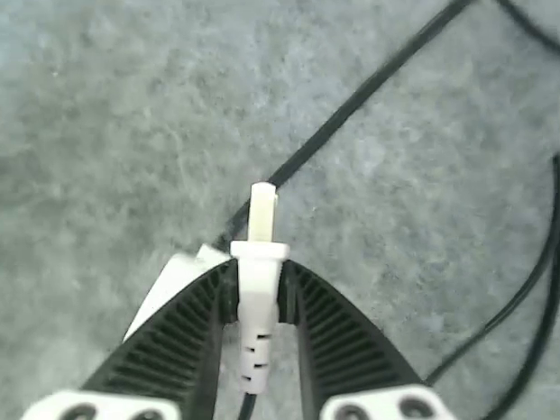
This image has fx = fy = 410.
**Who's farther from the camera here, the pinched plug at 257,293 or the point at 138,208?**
the point at 138,208

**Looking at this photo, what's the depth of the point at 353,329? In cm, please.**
about 9.6 centimetres

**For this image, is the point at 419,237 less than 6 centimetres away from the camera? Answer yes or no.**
no

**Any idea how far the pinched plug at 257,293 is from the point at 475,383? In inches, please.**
about 4.8 inches

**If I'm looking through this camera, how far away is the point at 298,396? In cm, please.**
about 16.9 centimetres

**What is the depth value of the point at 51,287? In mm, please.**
about 153 millimetres

